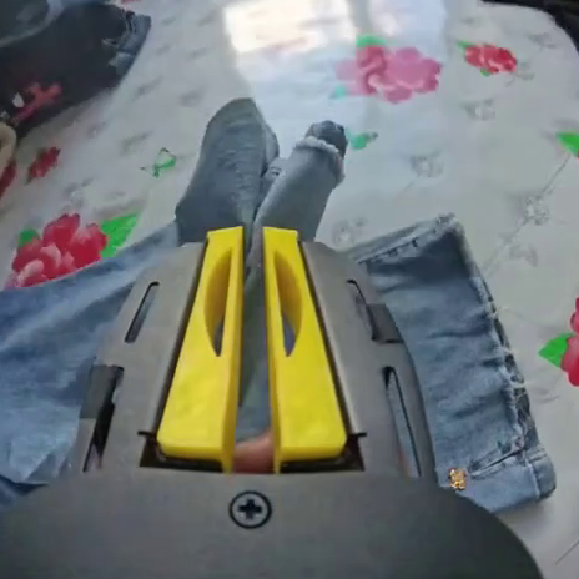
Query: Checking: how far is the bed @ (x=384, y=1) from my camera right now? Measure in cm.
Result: 52.3 centimeters
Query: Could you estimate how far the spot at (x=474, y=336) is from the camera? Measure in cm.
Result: 30.4 centimeters
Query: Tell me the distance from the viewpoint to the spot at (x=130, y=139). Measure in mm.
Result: 515 millimeters
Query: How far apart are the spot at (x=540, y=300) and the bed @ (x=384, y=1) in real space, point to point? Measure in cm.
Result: 60.2 centimeters
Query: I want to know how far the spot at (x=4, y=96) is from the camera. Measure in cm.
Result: 52.9 centimeters
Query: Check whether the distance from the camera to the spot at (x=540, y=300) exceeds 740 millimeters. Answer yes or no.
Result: no
